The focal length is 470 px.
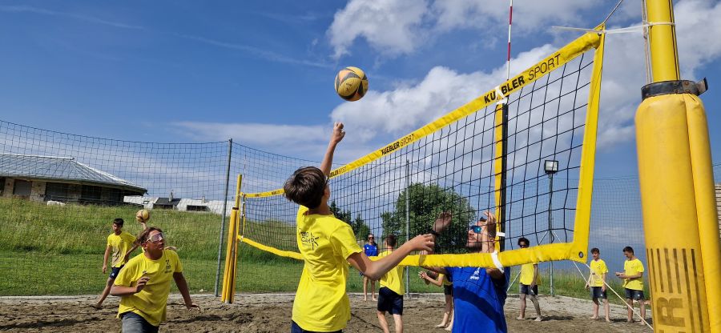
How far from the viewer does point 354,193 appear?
6.24 meters

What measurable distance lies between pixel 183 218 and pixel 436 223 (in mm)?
16375

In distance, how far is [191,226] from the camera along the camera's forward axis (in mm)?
18250

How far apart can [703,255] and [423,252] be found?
92.6 inches

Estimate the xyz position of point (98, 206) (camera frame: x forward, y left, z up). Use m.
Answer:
(11.24, 6.33, -0.98)

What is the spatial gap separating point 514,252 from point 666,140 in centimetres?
123

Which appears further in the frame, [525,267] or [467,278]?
[525,267]

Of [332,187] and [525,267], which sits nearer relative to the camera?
[332,187]

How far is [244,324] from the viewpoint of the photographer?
7000 mm

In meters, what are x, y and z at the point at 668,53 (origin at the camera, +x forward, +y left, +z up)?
(2.06, -1.36, 0.50)

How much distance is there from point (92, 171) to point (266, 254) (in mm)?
9520

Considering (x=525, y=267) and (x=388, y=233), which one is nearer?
(x=388, y=233)

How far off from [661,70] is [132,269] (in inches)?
159

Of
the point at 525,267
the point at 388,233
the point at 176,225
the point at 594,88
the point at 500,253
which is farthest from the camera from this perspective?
the point at 176,225

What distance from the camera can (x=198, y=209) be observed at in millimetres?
29344

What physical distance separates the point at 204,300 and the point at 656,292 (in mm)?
9158

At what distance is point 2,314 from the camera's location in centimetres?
701

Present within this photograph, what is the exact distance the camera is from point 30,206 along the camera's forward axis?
1349cm

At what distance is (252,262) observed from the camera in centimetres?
1783

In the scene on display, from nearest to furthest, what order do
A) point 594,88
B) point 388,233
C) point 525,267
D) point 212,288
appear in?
point 594,88 → point 388,233 → point 525,267 → point 212,288

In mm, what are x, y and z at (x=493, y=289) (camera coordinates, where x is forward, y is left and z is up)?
(3283, -934, -866)

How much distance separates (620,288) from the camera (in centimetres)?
1268

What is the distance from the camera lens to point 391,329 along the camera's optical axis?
7578mm
